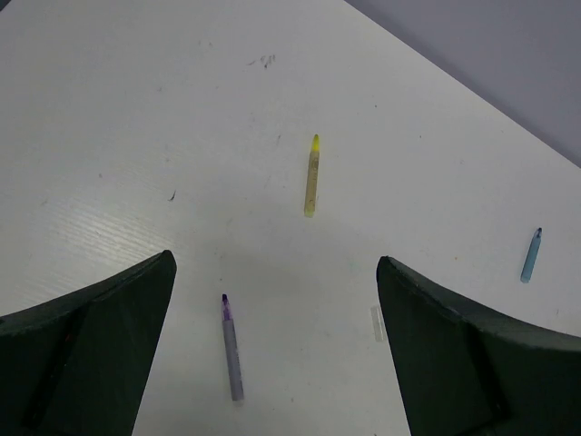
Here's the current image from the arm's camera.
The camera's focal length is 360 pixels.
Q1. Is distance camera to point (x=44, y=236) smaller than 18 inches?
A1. yes

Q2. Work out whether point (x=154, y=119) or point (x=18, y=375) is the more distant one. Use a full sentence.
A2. Of point (x=154, y=119) and point (x=18, y=375), the more remote from the camera is point (x=154, y=119).

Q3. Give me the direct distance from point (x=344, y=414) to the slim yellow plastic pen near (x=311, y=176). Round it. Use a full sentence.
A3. The distance of point (x=344, y=414) from the slim yellow plastic pen near (x=311, y=176) is about 11 inches.

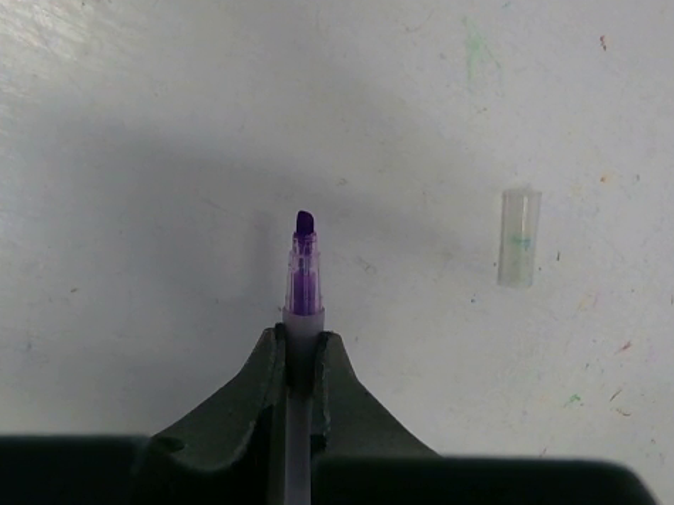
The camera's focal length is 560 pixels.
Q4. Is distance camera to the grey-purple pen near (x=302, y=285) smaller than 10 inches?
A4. yes

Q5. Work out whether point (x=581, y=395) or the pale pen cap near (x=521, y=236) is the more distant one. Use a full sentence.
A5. Of point (x=581, y=395) and the pale pen cap near (x=521, y=236), the more remote from the camera is point (x=581, y=395).

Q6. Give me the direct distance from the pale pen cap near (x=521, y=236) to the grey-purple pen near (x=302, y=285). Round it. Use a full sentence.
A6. The distance of the pale pen cap near (x=521, y=236) from the grey-purple pen near (x=302, y=285) is about 5 inches.

